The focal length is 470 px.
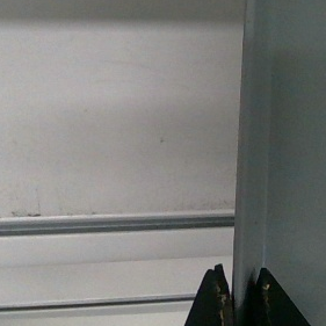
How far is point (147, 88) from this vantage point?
27.3 centimetres

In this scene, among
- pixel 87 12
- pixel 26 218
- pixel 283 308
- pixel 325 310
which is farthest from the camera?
pixel 87 12

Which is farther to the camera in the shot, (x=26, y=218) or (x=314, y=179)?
(x=26, y=218)

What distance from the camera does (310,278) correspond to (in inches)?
4.06

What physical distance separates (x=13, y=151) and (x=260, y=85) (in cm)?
17.4

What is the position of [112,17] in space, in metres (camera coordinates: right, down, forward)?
(-0.030, -0.088, 0.292)

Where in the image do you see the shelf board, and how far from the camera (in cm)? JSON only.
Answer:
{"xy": [16, 124], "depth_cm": 26.2}

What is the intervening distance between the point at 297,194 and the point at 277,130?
0.054 ft

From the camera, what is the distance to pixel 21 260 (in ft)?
0.807

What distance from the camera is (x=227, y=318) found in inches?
3.15

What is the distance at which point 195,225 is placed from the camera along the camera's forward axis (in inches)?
9.52

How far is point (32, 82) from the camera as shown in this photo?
27.2 cm

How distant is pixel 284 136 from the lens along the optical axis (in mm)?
113

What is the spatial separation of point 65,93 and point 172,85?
6.0 centimetres

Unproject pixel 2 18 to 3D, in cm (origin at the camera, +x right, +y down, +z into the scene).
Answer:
(-9.5, -8.6, 29.0)

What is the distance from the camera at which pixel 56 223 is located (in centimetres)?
24.0

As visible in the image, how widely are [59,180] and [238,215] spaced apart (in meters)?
0.173

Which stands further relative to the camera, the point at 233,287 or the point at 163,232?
the point at 163,232
